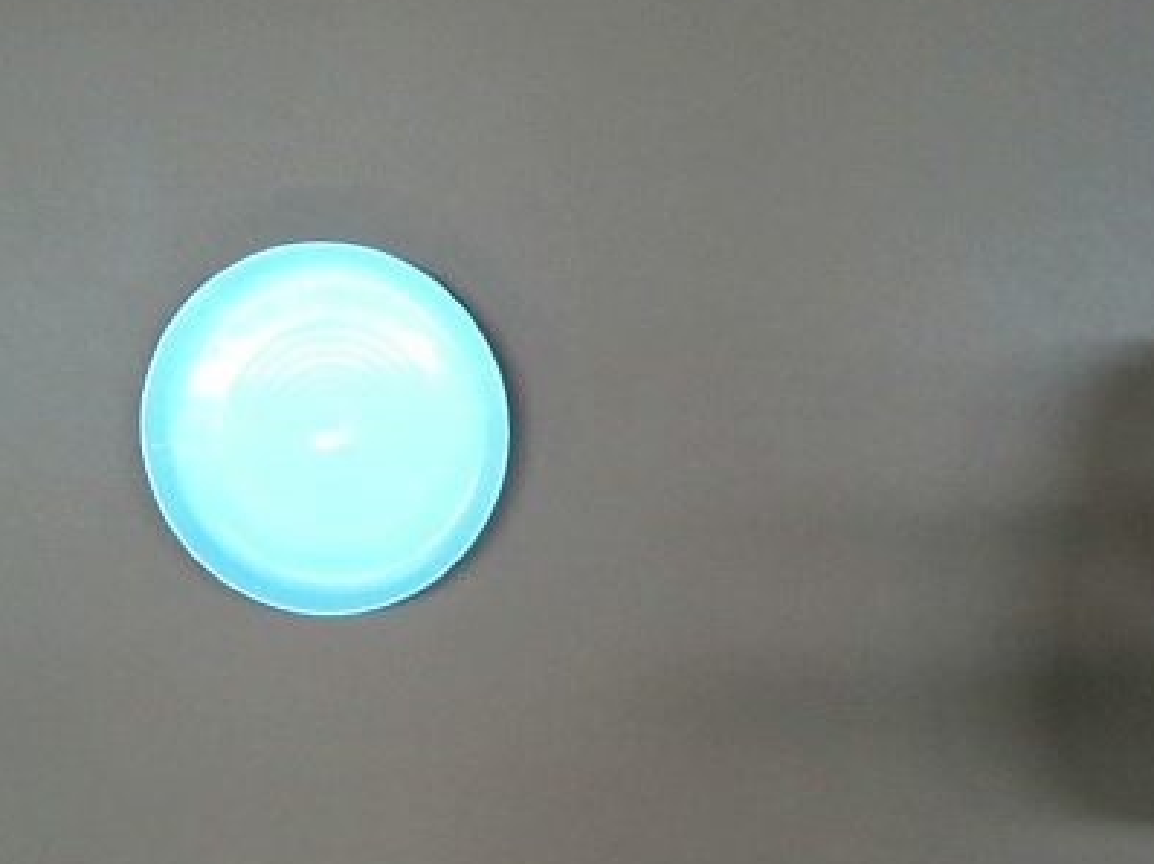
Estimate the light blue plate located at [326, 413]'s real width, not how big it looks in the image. It's about 188mm across.
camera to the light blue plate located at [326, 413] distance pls Close to 576mm.
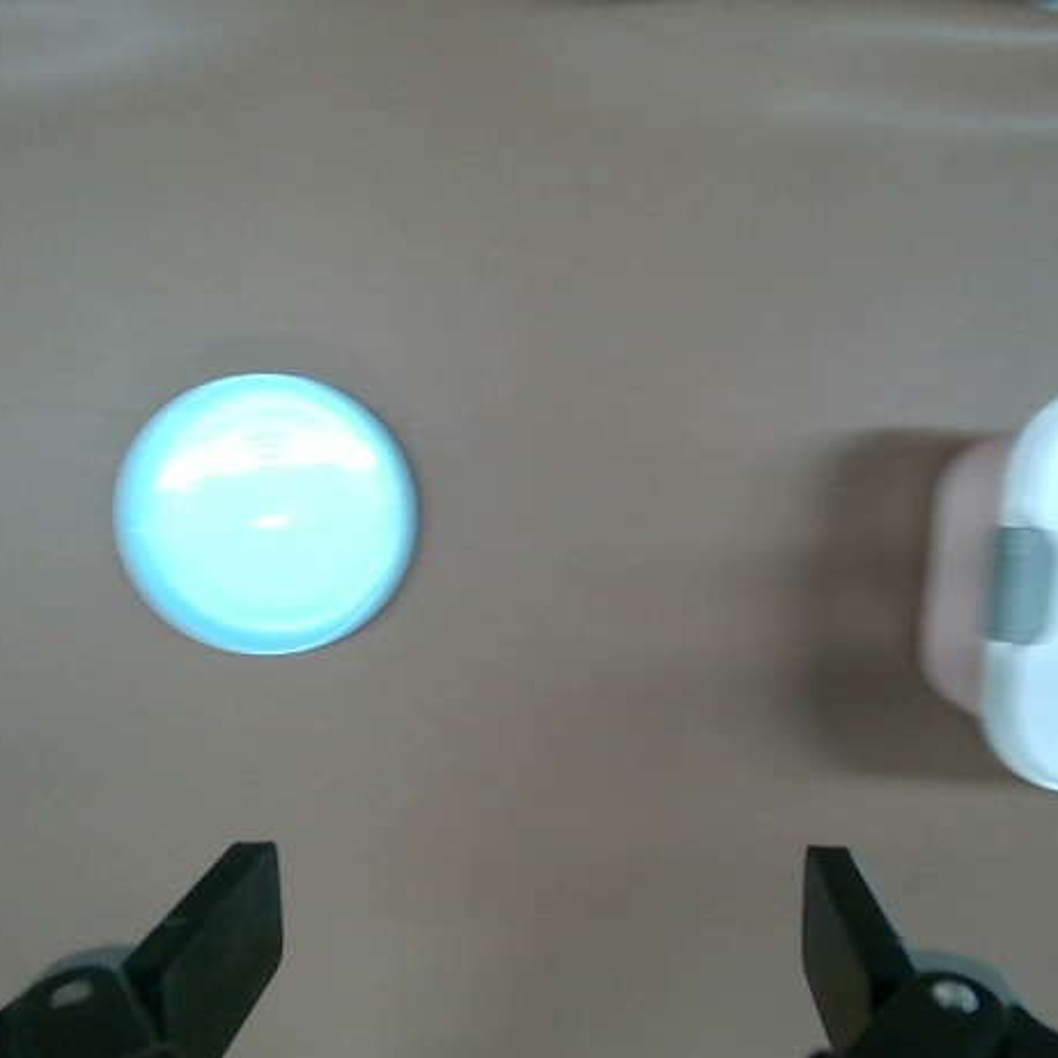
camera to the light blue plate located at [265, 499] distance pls Close to 601mm.
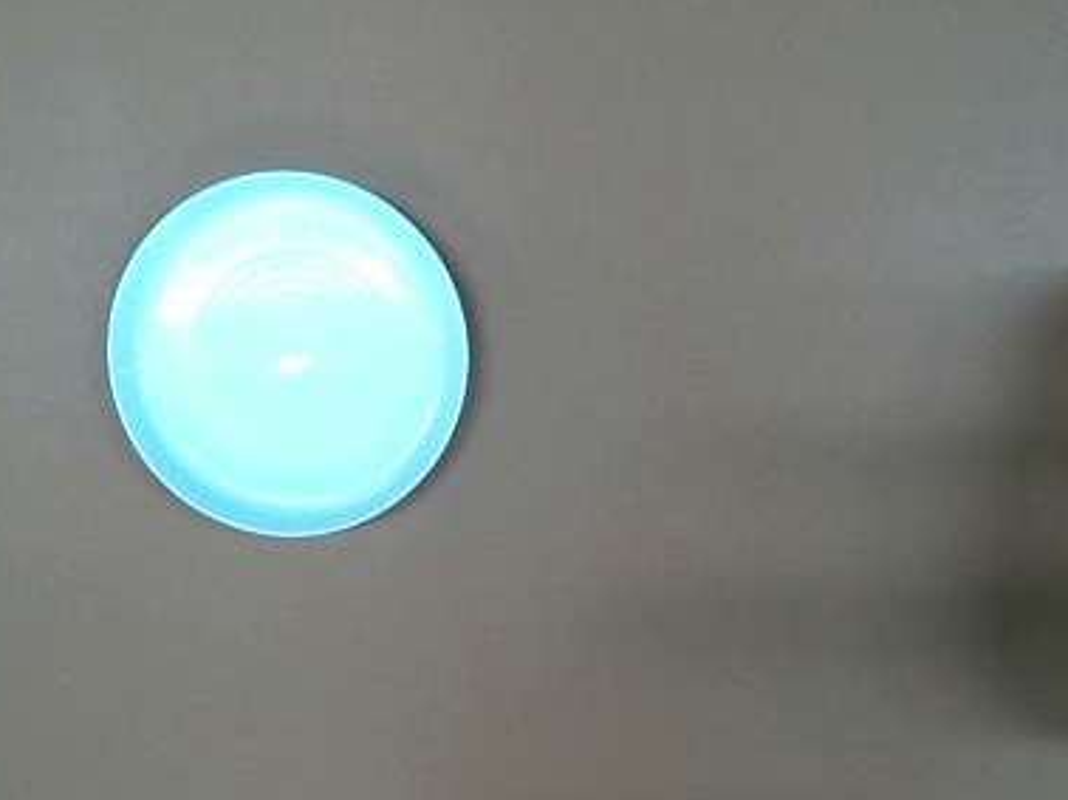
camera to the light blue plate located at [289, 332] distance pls Close to 573mm.
